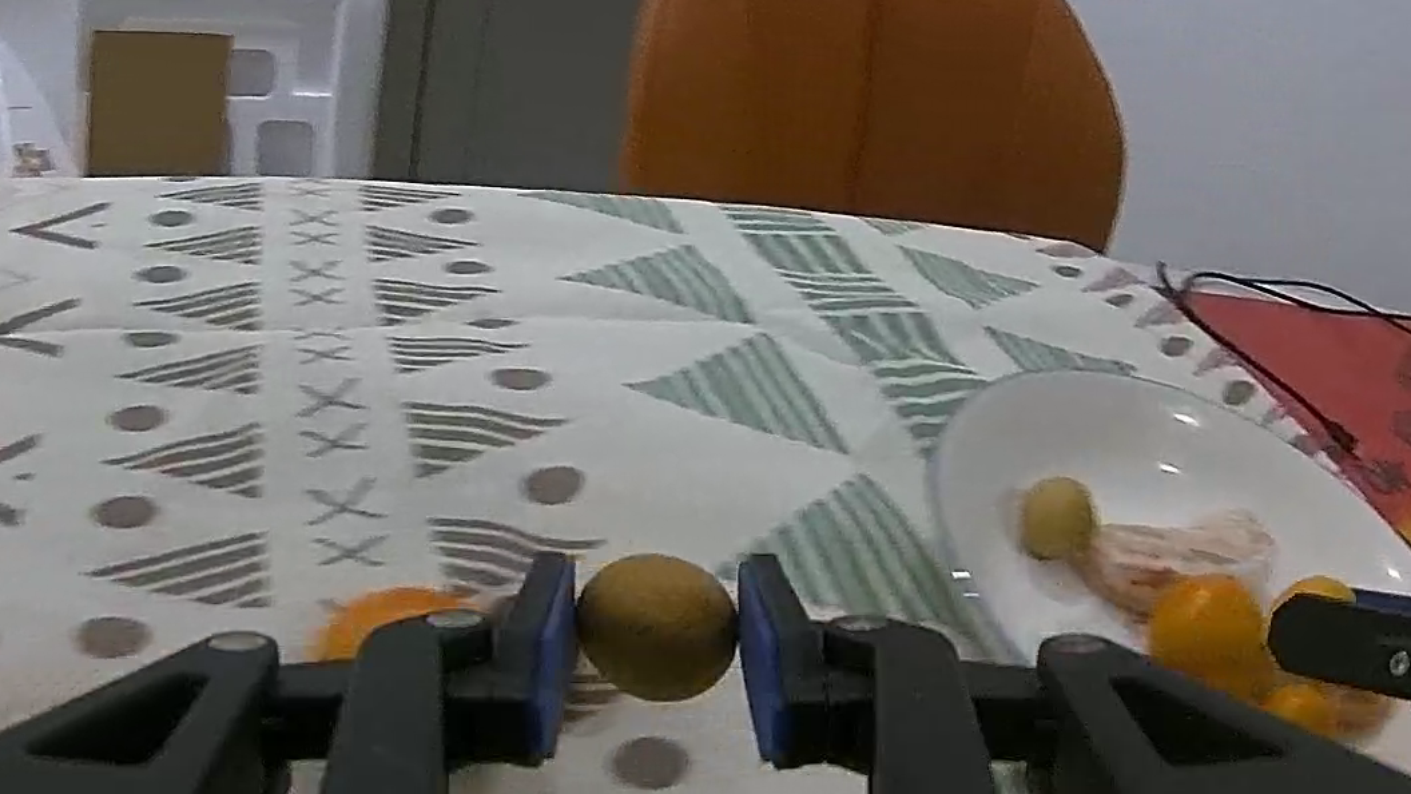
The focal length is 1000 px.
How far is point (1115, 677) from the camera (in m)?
0.087
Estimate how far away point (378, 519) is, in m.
0.267
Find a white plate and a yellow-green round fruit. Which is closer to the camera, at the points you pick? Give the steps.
White plate: at (1157, 453), depth ~ 34.3 cm
Yellow-green round fruit: at (654, 616), depth ~ 13.1 cm
Depths: 13.1 < 34.3
Closer: yellow-green round fruit
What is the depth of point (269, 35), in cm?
148.7
